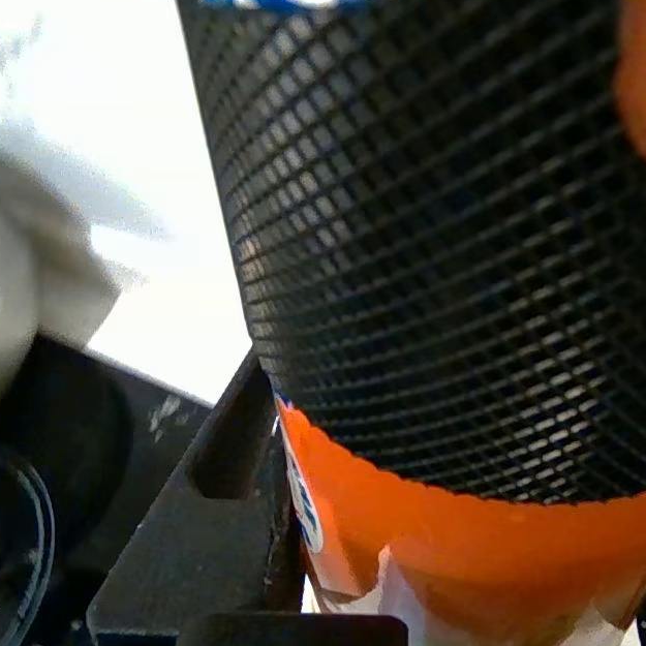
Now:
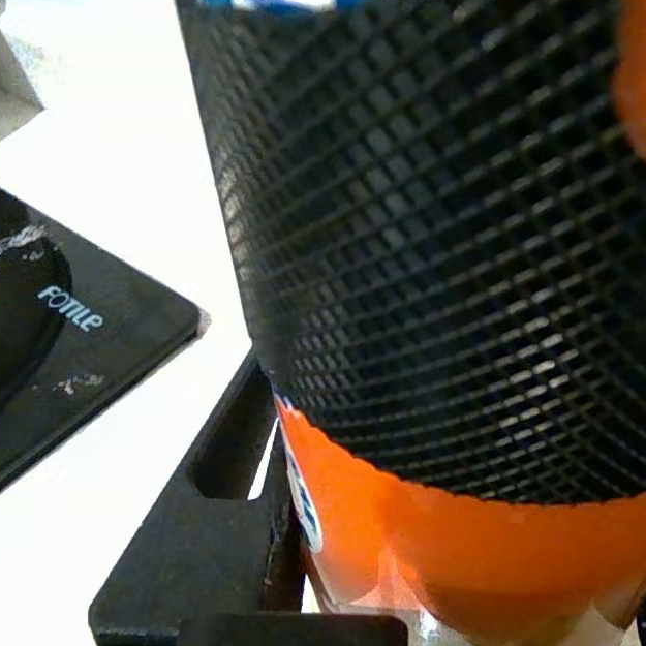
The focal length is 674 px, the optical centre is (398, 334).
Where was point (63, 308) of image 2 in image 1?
hidden
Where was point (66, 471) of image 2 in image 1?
hidden
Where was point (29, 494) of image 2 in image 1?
hidden
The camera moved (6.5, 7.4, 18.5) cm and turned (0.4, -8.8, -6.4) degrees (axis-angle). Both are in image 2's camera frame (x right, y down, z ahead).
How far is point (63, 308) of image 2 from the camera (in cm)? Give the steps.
Same point in image 1: hidden, so can't triangulate
Depth by eye ≈ 21.2 cm
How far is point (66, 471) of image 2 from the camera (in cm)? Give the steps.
Same point in image 1: hidden, so can't triangulate
Depth by eye ≈ 17.1 cm
